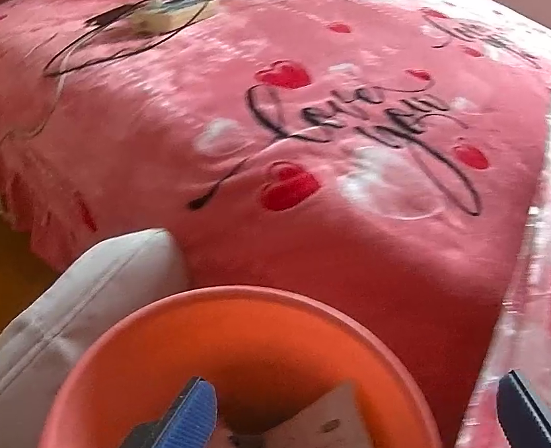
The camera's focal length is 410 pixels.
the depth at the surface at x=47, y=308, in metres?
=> 0.253 metres
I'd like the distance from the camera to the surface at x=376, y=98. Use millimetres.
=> 507 millimetres
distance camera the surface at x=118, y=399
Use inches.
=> 8.7 inches
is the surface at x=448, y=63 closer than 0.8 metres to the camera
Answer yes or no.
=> Yes
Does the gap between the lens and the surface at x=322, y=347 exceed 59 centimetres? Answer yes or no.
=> No
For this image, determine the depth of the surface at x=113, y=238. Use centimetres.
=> 31.7 centimetres
